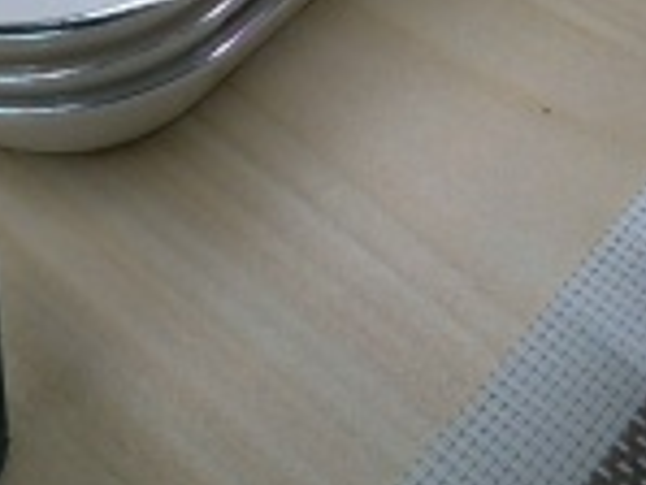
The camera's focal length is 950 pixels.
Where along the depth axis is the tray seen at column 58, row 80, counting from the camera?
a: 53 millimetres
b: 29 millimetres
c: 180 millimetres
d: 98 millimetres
d

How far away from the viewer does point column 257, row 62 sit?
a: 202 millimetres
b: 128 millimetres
b

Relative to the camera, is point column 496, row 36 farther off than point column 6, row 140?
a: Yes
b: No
a

